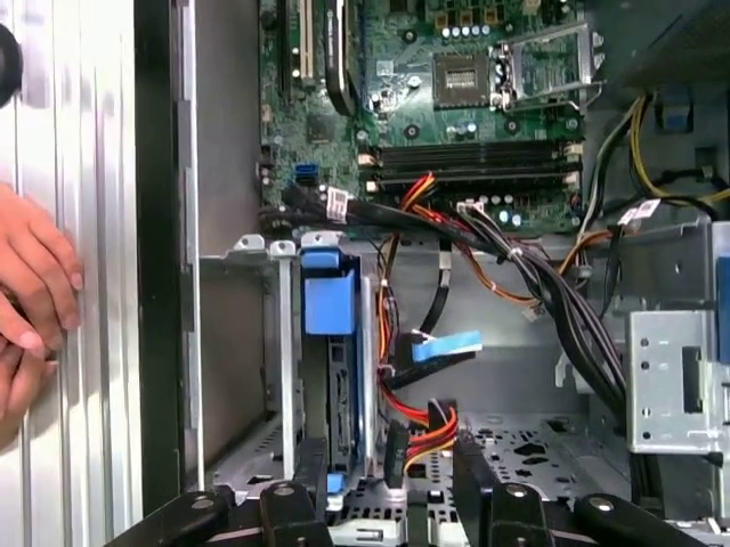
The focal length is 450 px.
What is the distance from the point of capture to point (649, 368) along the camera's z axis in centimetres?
19.2

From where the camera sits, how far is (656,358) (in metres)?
0.191

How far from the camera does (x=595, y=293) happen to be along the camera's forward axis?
29.7cm

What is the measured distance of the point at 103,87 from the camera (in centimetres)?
39.5

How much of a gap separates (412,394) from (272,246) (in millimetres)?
201

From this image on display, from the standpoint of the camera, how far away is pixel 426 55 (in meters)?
0.344

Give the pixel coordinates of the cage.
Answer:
[281,342]

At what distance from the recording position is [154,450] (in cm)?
20.4

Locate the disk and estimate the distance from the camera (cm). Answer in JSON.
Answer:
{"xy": [339, 388], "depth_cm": 21.7}

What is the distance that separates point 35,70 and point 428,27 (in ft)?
1.145

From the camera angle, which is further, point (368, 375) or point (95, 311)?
point (95, 311)

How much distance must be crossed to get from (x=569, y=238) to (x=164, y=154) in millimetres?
282

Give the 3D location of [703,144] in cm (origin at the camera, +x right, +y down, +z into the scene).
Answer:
(25.1, -9.9, 33.0)

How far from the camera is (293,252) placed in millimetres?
212

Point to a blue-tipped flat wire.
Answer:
(447, 344)

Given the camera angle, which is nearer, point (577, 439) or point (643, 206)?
point (643, 206)

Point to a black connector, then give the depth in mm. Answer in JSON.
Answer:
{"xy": [396, 450], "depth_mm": 185}

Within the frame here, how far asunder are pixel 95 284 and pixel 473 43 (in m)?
0.372

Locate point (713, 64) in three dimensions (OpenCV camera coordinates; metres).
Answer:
(0.212, -0.130, 0.272)

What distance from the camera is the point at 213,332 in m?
0.274

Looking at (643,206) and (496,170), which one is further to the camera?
(496,170)
